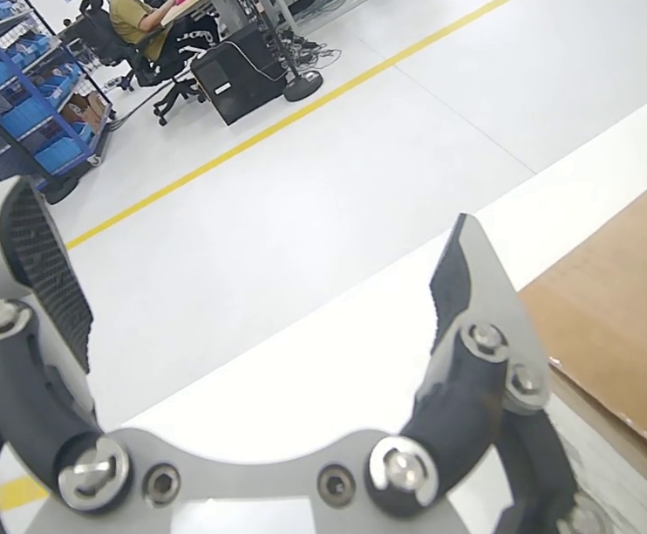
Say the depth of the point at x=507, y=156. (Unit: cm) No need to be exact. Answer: 143
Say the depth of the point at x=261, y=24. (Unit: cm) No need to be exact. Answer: 239
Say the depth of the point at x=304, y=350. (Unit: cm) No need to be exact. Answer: 49
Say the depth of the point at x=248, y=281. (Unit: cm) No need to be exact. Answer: 160
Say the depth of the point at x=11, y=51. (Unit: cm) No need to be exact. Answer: 271
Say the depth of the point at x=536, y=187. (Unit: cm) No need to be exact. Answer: 49
